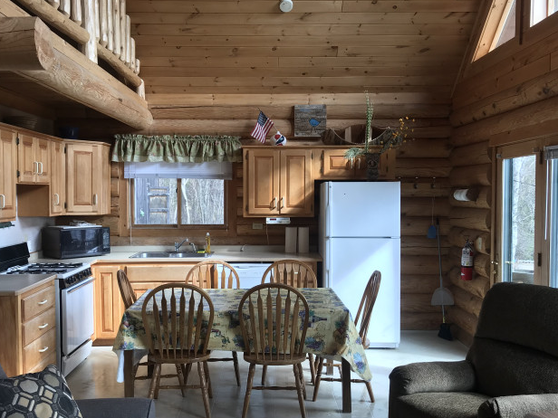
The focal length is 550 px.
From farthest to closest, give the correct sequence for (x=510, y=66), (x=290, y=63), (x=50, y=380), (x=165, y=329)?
(x=290, y=63) → (x=510, y=66) → (x=165, y=329) → (x=50, y=380)

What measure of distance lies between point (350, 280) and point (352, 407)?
162 cm

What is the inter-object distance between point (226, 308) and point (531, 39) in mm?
3175

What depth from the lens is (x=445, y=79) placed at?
237 inches

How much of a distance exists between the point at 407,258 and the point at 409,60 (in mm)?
2192

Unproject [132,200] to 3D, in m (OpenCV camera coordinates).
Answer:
(-1.69, -0.10, 6.29)

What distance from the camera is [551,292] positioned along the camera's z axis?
2.92 m

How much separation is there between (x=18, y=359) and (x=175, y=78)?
3.39 meters

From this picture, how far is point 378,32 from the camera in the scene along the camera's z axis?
5.55 meters

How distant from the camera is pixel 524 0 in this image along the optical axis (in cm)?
453

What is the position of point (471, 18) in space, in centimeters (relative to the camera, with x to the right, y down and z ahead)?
(188, -186, 540)

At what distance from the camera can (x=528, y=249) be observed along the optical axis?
14.8ft

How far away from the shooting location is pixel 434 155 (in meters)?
6.24

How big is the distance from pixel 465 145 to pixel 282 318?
10.7ft

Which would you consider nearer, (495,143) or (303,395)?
(303,395)

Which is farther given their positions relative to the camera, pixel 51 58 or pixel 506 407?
pixel 51 58

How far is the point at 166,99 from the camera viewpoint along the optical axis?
20.1 feet

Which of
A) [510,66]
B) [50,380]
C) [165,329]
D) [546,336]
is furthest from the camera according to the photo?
[510,66]

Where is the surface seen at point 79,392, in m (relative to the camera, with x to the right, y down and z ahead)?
(-1.59, 1.46, 4.29)

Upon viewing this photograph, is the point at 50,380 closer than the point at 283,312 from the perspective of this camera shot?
Yes

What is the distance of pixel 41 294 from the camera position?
412 centimetres

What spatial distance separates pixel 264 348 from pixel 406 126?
352 centimetres

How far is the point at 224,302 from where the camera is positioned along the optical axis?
395cm
